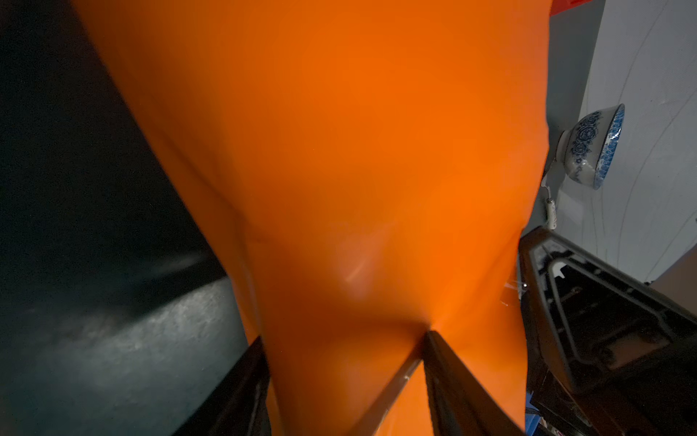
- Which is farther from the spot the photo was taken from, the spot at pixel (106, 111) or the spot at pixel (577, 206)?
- The spot at pixel (577, 206).
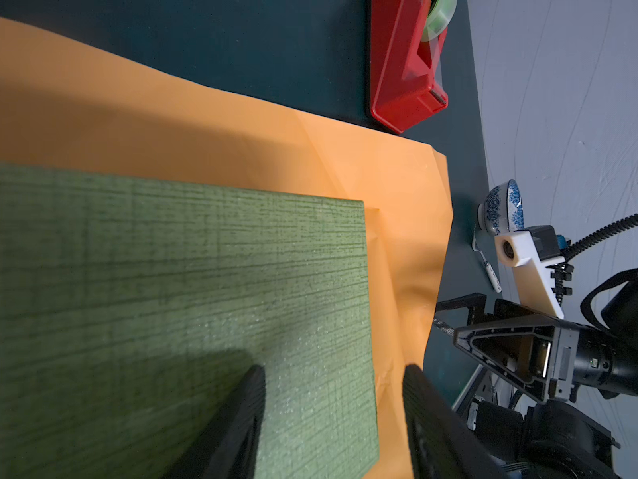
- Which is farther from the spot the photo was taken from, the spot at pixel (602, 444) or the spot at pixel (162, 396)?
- The spot at pixel (602, 444).
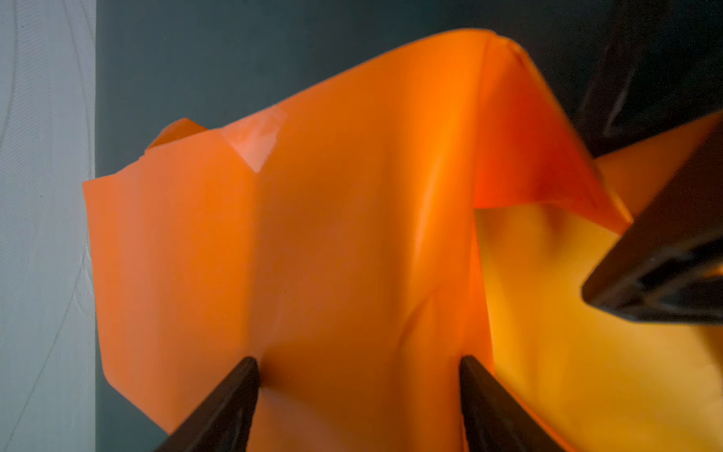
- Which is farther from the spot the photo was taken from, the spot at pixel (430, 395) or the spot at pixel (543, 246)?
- The spot at pixel (543, 246).
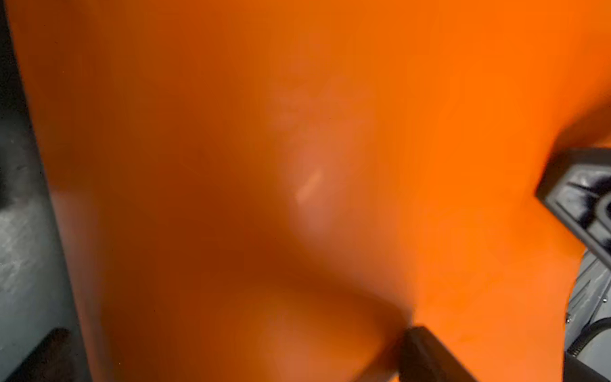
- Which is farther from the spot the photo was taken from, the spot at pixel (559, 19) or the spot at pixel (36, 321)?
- The spot at pixel (36, 321).
